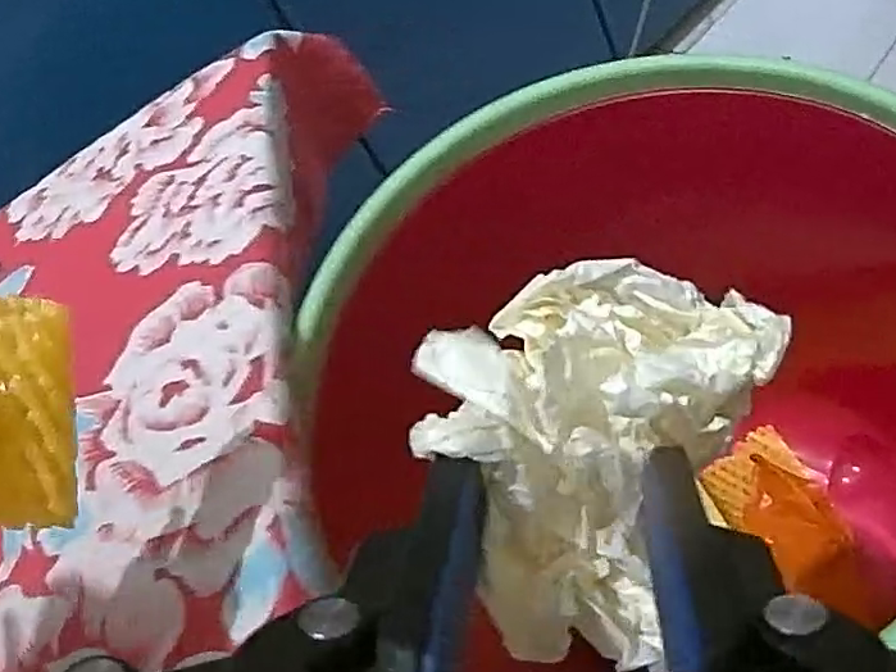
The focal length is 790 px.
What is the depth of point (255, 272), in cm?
26.6
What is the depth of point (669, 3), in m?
1.135
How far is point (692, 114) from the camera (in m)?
0.292
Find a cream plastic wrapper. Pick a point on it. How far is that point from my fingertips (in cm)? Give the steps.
Where the fingertips would meet: pixel (570, 484), depth: about 12.9 cm
Cream plastic wrapper: pixel (623, 364), depth: about 12.7 cm
Ahead = object depth - fingertip depth = 12.7 - 12.9 = -0.2 cm
Right of the fingertips: about 0.9 cm
Down from the fingertips: about -2.1 cm
Total distance = sqrt(ahead^2 + right^2 + down^2) = sqrt((-0.2)^2 + 0.9^2 + (-2.1)^2) = 2.3 cm
